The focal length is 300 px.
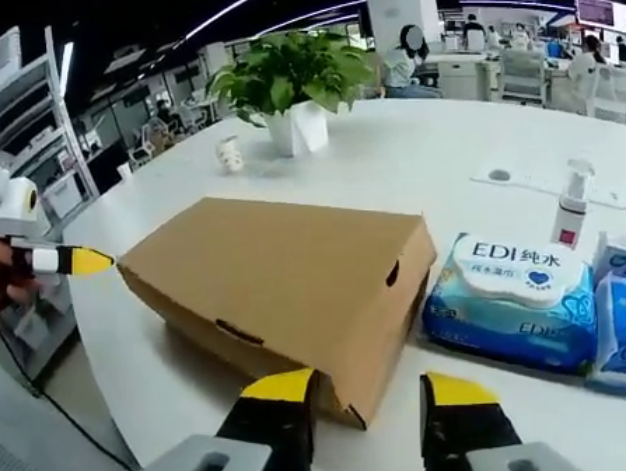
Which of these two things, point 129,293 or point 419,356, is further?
point 129,293

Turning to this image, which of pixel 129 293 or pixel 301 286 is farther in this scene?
pixel 129 293

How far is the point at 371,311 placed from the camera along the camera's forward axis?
14.8 cm

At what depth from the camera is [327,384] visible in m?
0.12

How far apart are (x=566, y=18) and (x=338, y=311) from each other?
7045 millimetres

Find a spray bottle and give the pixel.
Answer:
[567, 203]

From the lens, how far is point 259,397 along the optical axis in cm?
8.8

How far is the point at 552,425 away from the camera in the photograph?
0.13 meters

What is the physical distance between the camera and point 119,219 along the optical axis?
0.76 meters

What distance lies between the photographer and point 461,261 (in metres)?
0.21

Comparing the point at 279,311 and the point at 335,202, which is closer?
the point at 279,311

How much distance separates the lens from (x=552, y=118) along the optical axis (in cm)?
58.6

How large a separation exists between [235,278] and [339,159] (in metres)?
0.47

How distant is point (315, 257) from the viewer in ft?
0.62

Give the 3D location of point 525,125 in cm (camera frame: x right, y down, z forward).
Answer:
(52.7, -28.8, 56.9)

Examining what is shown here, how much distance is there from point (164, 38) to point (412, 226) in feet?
20.95

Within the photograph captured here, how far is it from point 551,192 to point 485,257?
0.889ft

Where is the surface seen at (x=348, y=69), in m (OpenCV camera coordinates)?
(0.063, -0.362, 0.569)
